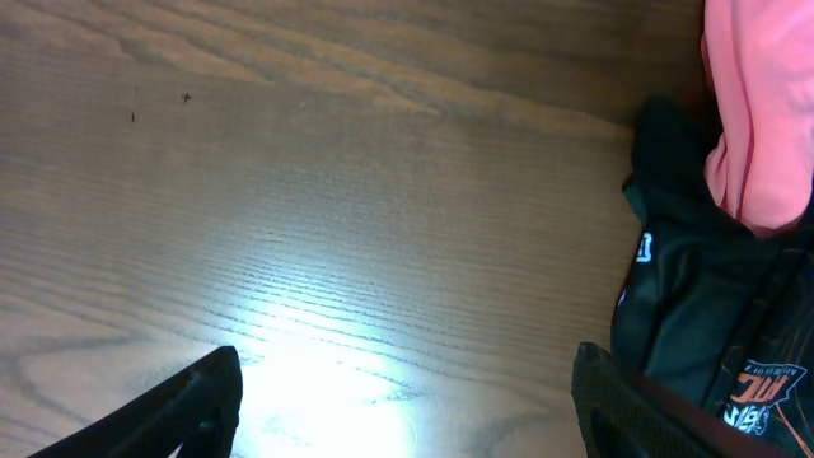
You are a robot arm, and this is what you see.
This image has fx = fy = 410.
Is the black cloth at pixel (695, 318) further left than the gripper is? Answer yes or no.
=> no
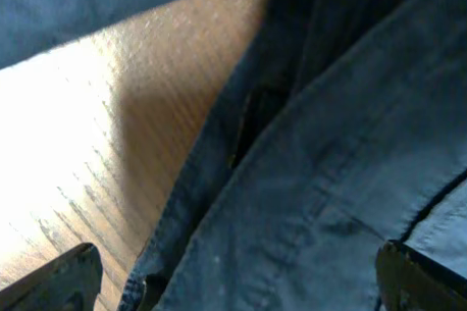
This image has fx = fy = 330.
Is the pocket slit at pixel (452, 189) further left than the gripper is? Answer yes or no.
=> no
